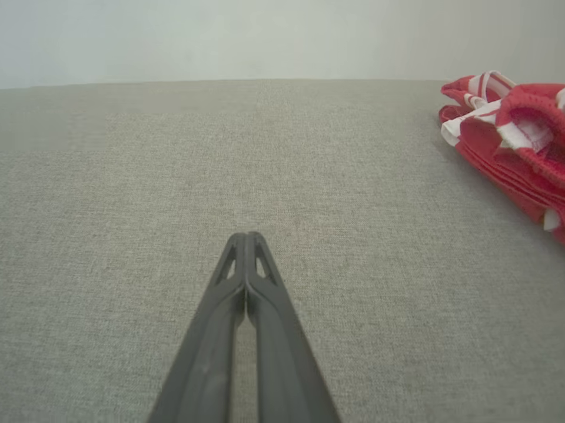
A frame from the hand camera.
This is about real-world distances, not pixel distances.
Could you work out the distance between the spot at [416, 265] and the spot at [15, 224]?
0.24 metres

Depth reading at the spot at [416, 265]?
0.17 metres

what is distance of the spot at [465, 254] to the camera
0.17 metres

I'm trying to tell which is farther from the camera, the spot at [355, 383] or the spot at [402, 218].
The spot at [402, 218]

